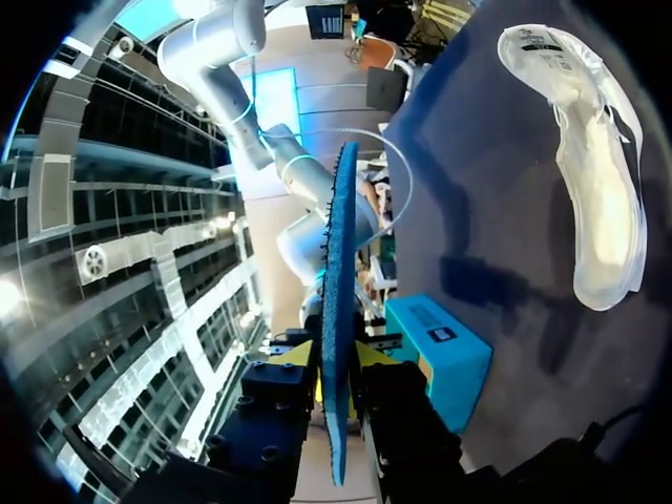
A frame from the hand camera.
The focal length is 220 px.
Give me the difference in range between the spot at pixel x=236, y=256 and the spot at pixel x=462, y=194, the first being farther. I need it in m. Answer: 5.85
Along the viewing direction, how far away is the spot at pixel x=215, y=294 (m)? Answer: 4.77
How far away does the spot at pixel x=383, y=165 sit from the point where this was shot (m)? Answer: 1.72
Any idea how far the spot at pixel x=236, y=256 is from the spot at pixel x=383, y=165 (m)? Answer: 5.69
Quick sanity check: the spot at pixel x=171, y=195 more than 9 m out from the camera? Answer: nope
